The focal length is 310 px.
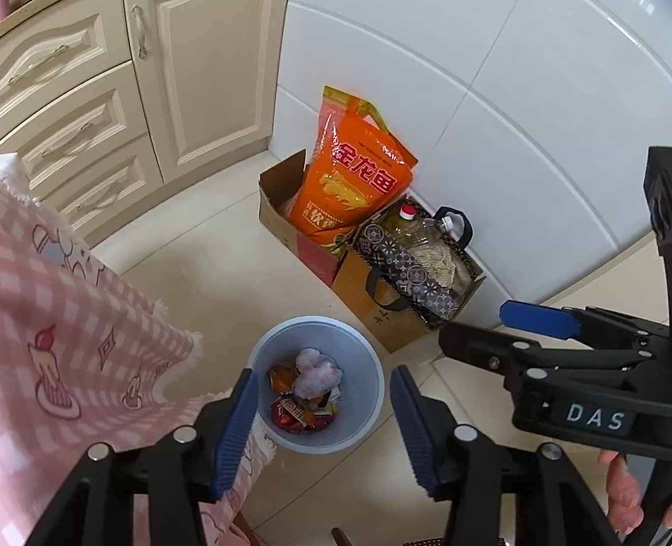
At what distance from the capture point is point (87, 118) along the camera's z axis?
0.461 meters

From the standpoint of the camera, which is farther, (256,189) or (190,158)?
(256,189)

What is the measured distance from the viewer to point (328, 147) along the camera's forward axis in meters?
0.699

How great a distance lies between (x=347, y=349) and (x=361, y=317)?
0.240m

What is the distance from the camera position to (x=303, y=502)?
0.605 meters

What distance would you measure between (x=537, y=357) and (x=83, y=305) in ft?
0.742

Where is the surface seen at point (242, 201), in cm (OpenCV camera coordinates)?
(-30.4, -23.7, 95.5)

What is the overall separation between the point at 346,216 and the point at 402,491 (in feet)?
2.457

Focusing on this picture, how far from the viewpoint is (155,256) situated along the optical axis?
0.810 meters

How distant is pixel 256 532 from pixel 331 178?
2.972 feet

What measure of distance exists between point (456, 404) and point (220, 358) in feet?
2.252

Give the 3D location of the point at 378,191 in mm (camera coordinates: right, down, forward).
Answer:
(100, -194, 707)

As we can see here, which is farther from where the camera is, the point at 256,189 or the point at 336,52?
the point at 256,189

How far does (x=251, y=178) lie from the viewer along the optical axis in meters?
1.004

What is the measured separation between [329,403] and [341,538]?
0.353 meters

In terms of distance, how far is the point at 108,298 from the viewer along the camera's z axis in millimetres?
166

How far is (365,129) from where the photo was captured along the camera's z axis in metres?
0.657

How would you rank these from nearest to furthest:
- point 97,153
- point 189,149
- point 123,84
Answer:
point 123,84, point 97,153, point 189,149

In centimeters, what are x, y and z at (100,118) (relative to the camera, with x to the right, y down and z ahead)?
(-53.7, -37.8, 49.2)

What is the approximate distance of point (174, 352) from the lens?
0.297m

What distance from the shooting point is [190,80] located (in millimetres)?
607

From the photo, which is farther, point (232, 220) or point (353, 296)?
point (232, 220)

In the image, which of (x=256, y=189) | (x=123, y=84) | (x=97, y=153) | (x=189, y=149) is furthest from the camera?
(x=256, y=189)
